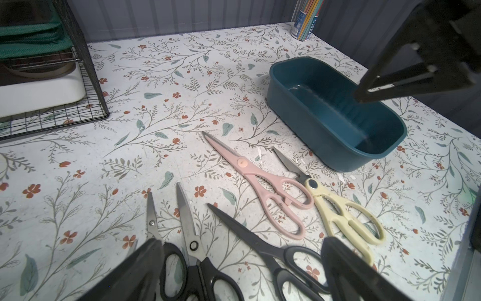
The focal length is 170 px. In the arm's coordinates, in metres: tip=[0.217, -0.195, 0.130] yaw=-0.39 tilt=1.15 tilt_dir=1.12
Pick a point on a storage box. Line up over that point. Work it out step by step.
Storage box: pixel (307, 125)
Going straight down, the gripper lands at: (225, 269)
Gap right in the image ≈ 0.123 m
Gap up in the image ≈ 0.186 m
Image right, in the arm's axes = (cos(yaw), sin(yaw)) = (cos(-0.39), sin(-0.39)) = (0.925, -0.380)
Image up, in the arm's axes = (-sin(yaw), cos(yaw)) = (0.380, 0.925)
Move = gap right · image right + gap up · image up = 0.123 · (0.925, -0.380) + 0.186 · (0.380, 0.925) = (0.184, 0.125) m
Goal = tip + move = (0.217, -0.195) + (0.184, 0.125) = (0.401, -0.070) m
Distance to move = √(0.184² + 0.125²) = 0.222 m
Lined up to begin with (within 0.02 m)? 0.222 ≥ 0.02, so no
